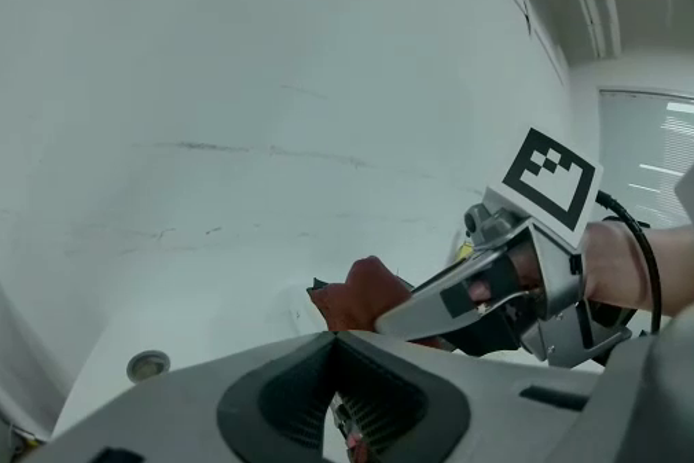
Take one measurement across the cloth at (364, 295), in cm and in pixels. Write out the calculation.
Real size ≈ 6.8 cm
Opposite edges: (326, 318), (396, 278)
Size in pixels = √((396 − 326)² + (318 − 278)²) = 81 px
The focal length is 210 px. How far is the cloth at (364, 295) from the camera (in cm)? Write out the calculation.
Distance from the camera = focal length × real size ÷ size in pixels = 210 × 6.8 ÷ 81 = 17.6 cm
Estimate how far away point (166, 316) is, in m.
0.310
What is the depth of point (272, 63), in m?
0.276
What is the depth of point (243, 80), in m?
0.269
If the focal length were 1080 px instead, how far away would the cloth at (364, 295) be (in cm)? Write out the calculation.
Distance from the camera = focal length × real size ÷ size in pixels = 1080 × 6.8 ÷ 81 = 90.7 cm
